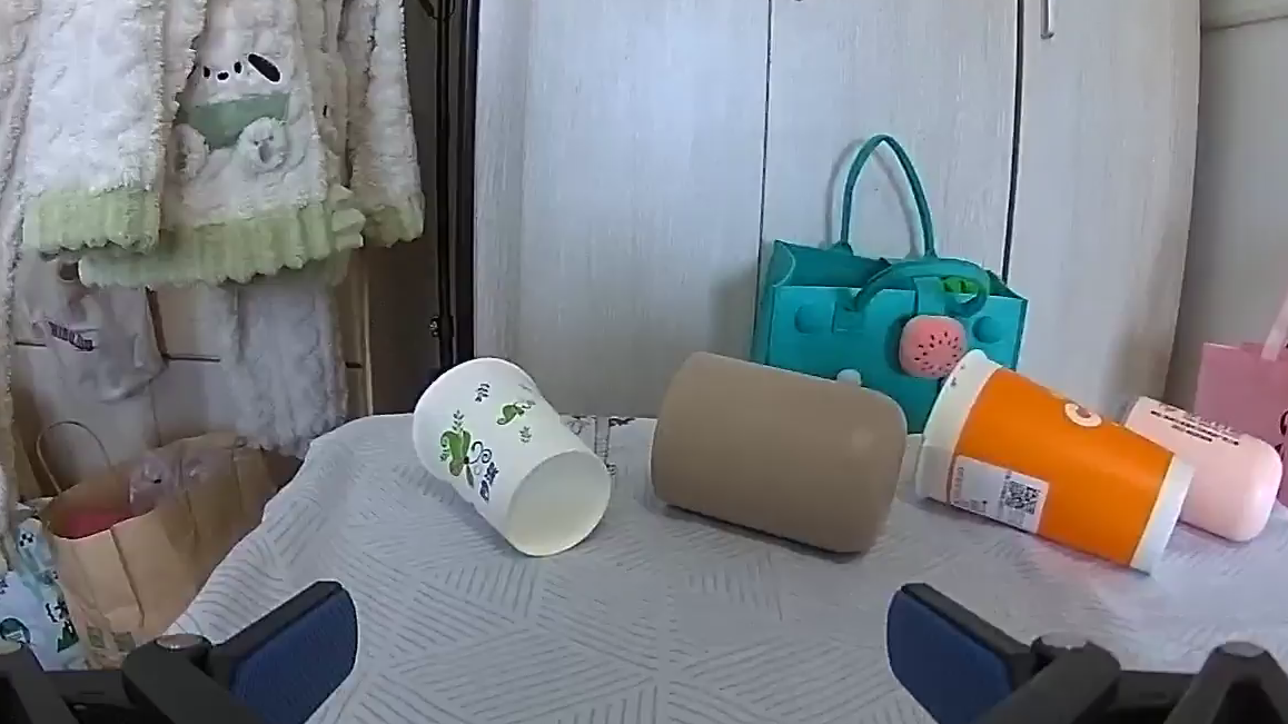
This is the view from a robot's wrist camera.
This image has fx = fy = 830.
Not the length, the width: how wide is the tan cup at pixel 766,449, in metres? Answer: approx. 0.073 metres
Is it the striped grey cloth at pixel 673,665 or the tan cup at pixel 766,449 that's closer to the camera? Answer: the striped grey cloth
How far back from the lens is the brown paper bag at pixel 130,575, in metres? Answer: approx. 0.842 metres
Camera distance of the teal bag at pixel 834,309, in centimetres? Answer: approx. 83.2 centimetres
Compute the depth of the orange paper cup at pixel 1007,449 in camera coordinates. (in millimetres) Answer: approx. 371 millimetres
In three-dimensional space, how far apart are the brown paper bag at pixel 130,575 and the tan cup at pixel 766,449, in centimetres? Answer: approx. 81.8 centimetres
